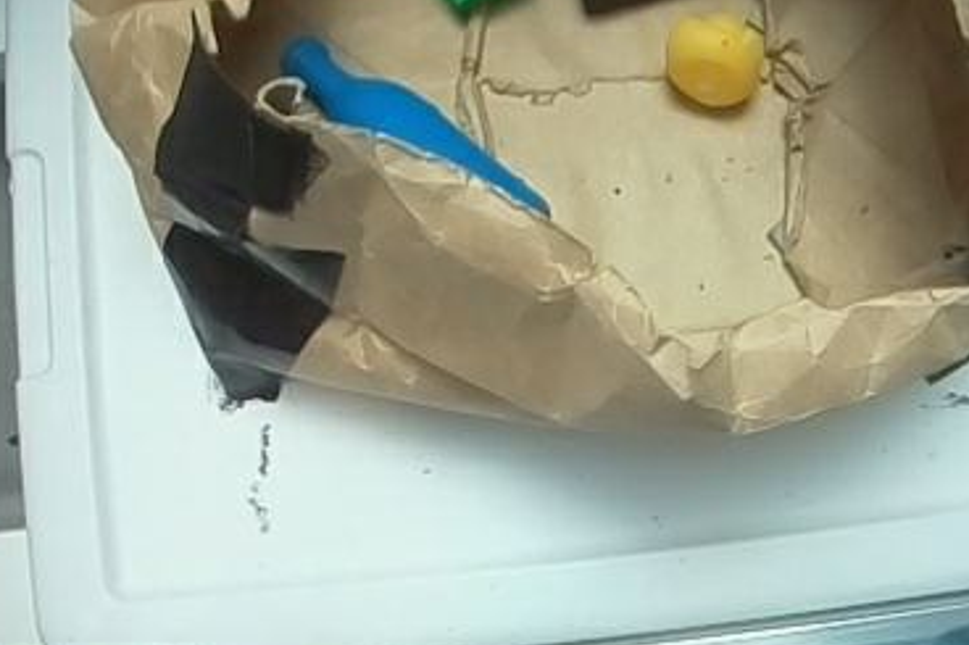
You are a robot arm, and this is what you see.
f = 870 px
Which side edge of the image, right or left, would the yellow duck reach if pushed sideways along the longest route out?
left
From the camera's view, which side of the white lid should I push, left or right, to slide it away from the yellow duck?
right
